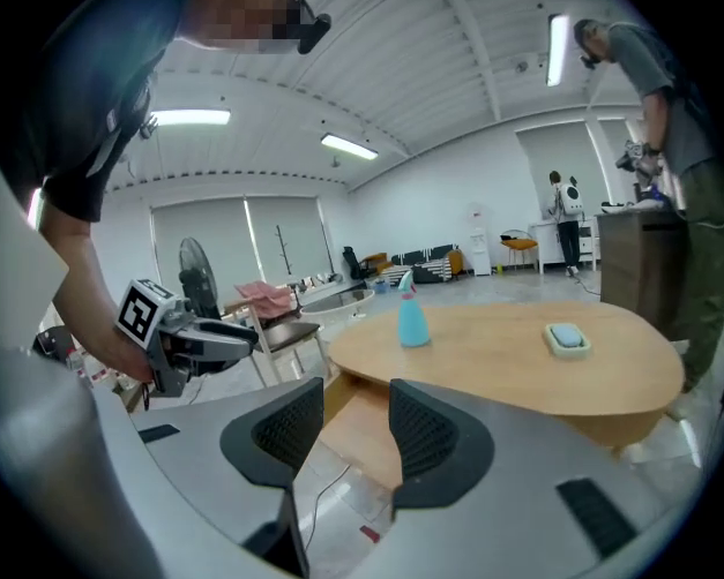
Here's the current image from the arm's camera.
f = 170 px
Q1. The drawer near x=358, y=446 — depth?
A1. approx. 28 cm

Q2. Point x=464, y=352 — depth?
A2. approx. 35 cm

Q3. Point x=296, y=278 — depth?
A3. approx. 290 cm

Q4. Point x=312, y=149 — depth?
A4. approx. 253 cm

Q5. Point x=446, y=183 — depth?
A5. approx. 296 cm

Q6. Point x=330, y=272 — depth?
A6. approx. 413 cm

